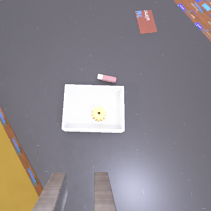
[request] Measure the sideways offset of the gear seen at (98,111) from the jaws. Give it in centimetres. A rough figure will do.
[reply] Right by 2 centimetres
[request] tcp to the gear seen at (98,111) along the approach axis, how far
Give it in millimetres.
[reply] 278 millimetres
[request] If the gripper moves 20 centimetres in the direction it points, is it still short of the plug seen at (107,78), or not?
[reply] Yes
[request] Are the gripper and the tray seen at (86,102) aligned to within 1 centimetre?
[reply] No
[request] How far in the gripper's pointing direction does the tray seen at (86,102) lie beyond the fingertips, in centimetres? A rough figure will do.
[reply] 31 centimetres
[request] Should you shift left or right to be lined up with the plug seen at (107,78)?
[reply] Right
